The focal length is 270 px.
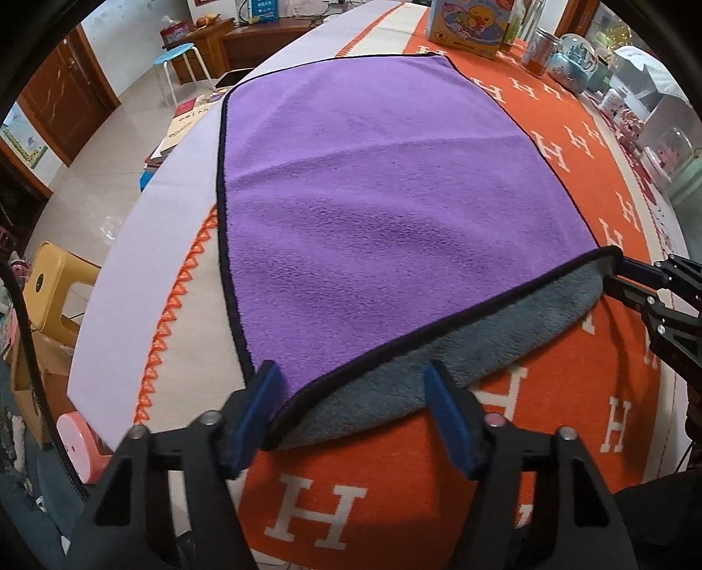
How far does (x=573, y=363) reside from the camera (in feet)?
0.439

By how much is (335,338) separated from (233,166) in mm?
142

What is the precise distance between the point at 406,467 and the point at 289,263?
0.124 metres

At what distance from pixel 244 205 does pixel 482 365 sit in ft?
0.548

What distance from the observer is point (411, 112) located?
0.619 ft

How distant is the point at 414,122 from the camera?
0.184m

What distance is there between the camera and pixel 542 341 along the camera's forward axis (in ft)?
0.433

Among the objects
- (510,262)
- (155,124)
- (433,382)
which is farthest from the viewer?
(155,124)

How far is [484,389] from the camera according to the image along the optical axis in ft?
0.426

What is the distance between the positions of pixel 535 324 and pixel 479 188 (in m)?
0.100

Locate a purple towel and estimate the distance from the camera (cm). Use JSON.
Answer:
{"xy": [373, 189], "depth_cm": 15.9}

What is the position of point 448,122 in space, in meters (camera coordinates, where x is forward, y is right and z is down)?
(0.188, 0.086, -0.153)

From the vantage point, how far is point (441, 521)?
0.106 m

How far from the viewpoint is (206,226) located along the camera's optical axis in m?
0.155

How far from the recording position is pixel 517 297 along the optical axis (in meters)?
0.138

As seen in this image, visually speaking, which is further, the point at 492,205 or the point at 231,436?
the point at 492,205

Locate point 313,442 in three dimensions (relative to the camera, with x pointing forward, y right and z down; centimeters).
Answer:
(11.3, -1.7, 6.8)

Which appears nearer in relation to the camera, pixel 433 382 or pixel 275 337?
pixel 433 382
